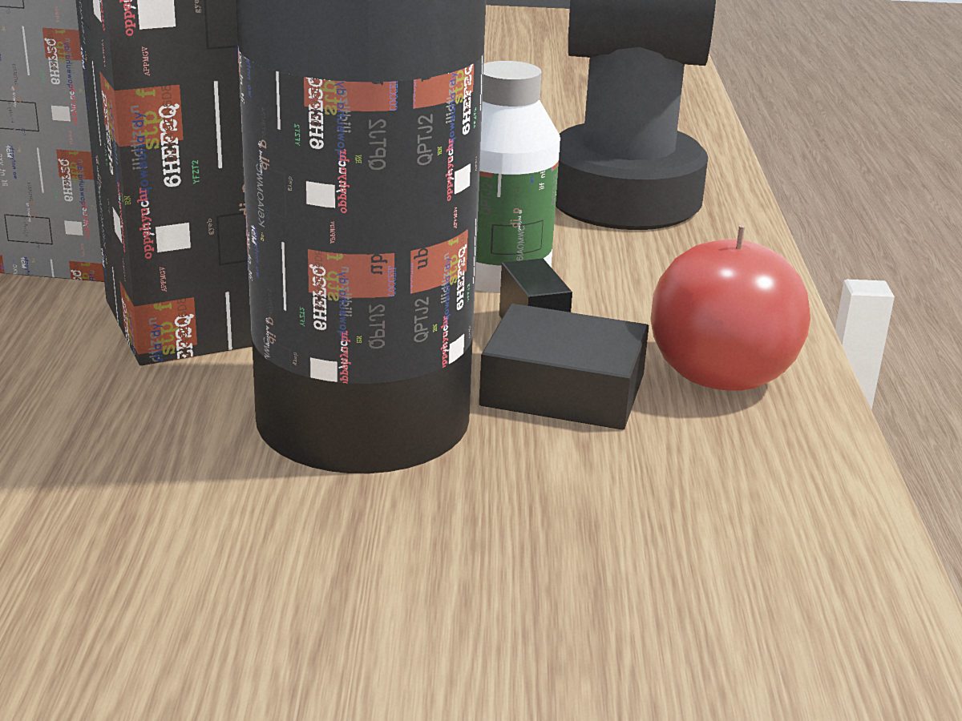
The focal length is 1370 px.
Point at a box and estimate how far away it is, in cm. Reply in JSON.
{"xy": [563, 365], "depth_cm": 55.9}
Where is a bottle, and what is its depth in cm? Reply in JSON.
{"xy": [514, 172], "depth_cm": 64.6}
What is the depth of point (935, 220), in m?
3.219
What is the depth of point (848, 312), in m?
2.285
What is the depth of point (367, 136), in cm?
46.5
